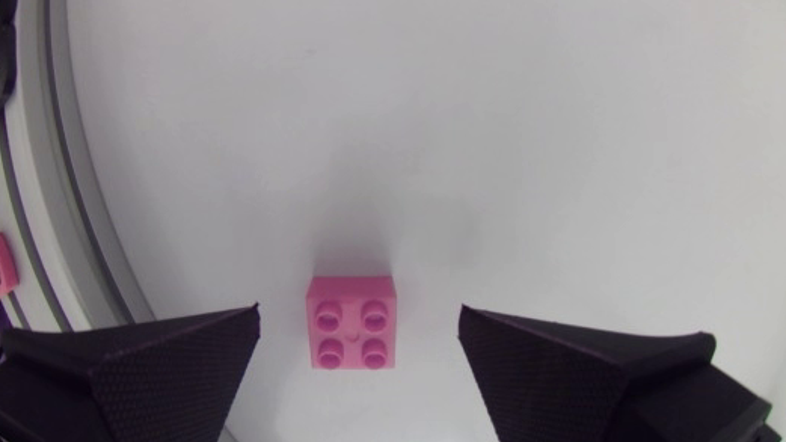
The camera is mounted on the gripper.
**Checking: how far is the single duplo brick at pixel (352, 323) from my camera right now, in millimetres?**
~116 mm

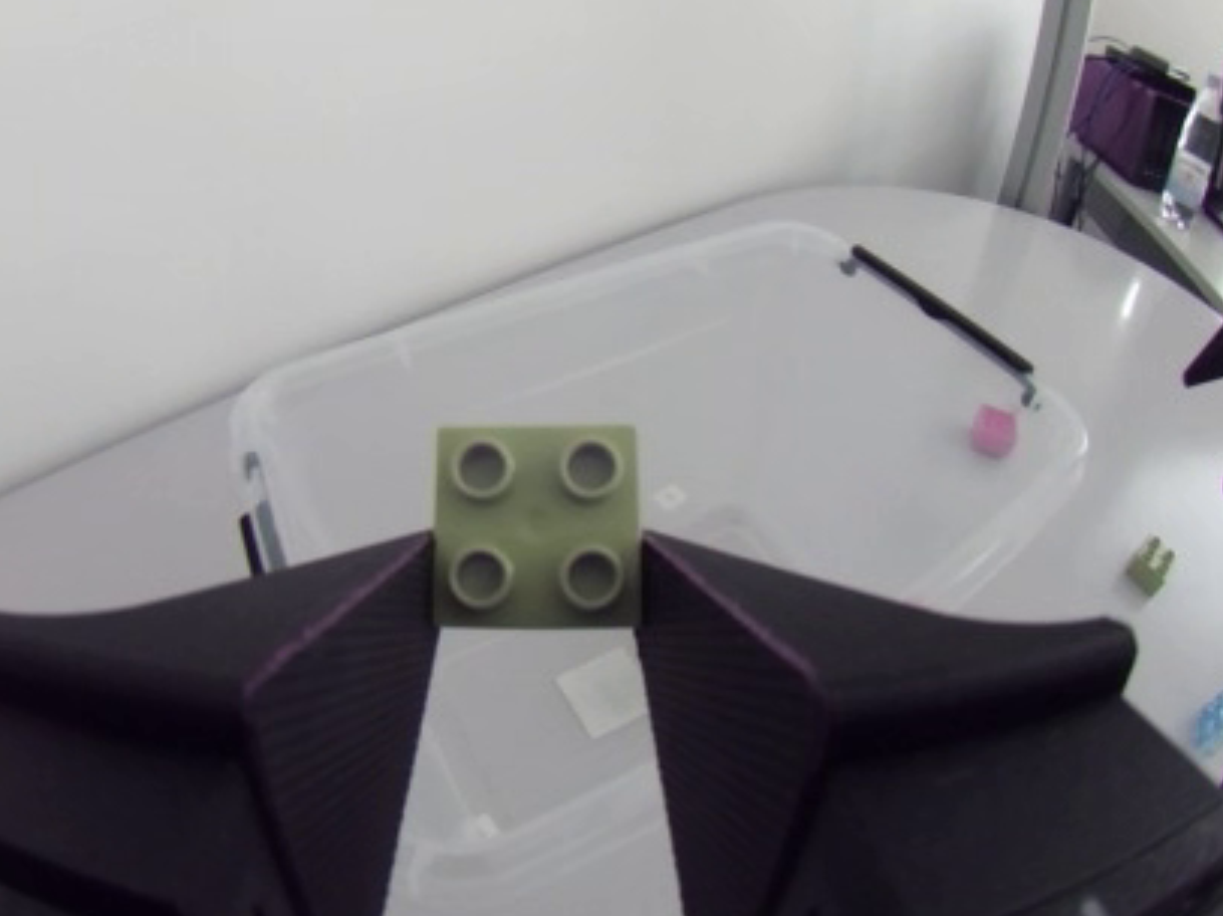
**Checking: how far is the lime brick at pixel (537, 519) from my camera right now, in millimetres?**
~98 mm

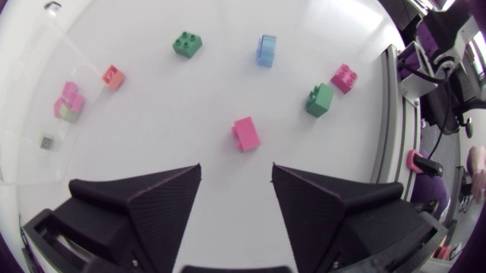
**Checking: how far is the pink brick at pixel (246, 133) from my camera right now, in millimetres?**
~176 mm

